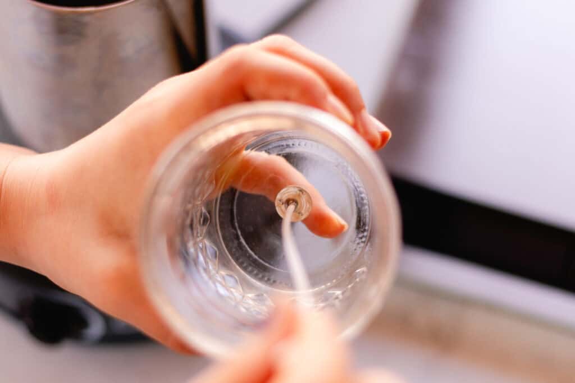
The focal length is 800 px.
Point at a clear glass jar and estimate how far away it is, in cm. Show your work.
Location: (243, 228)
Opposite edges: (142, 264), (388, 182)
Apparent span = √((388 − 142)² + (264 − 182)²) = 259 px
True span ≈ 7.3 cm
Distance from the camera = focal length × true span / apparent span = 800 × 7.3 / 259 = 22.5 cm
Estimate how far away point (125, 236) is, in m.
0.23
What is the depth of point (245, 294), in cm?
23.4
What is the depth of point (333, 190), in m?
0.24
